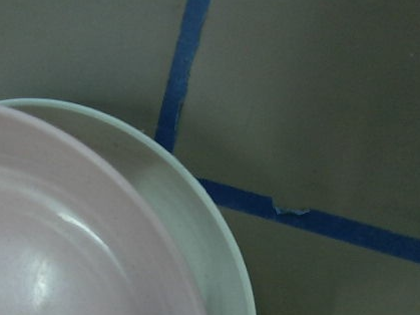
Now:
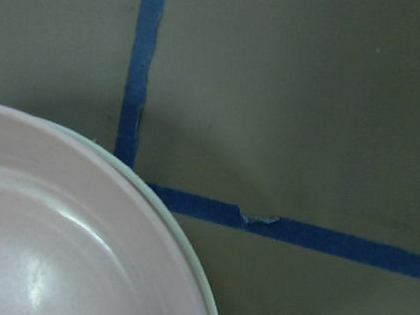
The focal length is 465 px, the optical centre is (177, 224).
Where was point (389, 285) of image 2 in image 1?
[411, 275]
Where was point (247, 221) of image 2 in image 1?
[278, 212]
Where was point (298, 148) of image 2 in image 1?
[331, 145]
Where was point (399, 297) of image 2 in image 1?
out of view
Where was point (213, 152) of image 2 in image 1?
[249, 146]
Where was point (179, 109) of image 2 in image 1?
[219, 105]
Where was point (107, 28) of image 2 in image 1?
[153, 25]
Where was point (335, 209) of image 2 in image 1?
[363, 202]
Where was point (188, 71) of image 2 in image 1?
[229, 69]
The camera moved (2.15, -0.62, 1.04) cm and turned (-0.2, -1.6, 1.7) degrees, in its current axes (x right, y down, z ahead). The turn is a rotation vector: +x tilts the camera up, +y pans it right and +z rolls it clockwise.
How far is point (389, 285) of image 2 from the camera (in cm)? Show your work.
In image 1: (411, 275)
Lens distortion: small
Corrected for the turn = (411, 275) rotated by (0.2, 1.6, -1.7) degrees = (429, 267)
Shift in x = 429 - 389 = 40 px
Pixels from centre = 429 - 177 = 252 px
Depth = (focal length · move right - pixels from centre · move ahead) / shift = (465 · 2.15 - 252 · 1.04) / 40 = (999.75 - 262.08) / 40 = 737.67 / 40 = 18.4 cm
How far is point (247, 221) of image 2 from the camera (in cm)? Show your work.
In image 1: (278, 212)
Lens distortion: small
Corrected for the turn = (278, 212) rotated by (0.2, 1.6, -1.7) degrees = (291, 207)
Shift in x = 291 - 247 = 44 px
Pixels from centre = 291 - 177 = 114 px
Depth = (focal length · move right - pixels from centre · move ahead) / shift = (465 · 2.15 - 114 · 1.04) / 44 = (999.75 - 118.56) / 44 = 881.19 / 44 = 20.0 cm
